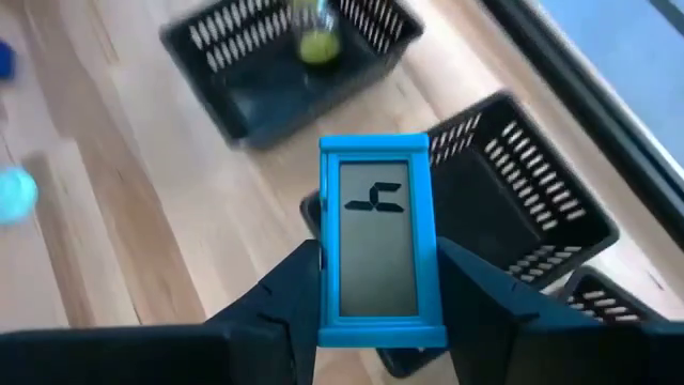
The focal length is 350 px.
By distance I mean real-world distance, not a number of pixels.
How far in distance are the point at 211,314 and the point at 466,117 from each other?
8.60 inches

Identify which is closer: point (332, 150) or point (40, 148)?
point (332, 150)

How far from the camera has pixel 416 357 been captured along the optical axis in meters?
0.186

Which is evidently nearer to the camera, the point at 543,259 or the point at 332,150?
the point at 332,150

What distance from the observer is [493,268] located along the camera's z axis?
0.082 metres

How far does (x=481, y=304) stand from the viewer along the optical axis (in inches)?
2.79

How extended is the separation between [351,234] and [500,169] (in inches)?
7.51

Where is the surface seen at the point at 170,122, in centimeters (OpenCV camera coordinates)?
(-14.7, -5.7, 28.2)

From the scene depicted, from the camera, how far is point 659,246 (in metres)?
0.246

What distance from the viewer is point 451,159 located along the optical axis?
0.262 m

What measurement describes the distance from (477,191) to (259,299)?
0.222 metres

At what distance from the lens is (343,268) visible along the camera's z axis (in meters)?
0.098

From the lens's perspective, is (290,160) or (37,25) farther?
(37,25)

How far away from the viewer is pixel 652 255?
9.62 inches

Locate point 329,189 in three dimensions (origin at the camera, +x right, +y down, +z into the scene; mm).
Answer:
(-6, -1, 105)

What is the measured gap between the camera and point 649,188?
9.68 inches

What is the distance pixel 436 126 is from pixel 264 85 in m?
0.150

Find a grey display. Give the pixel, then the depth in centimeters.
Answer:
[374,241], 10.0 centimeters
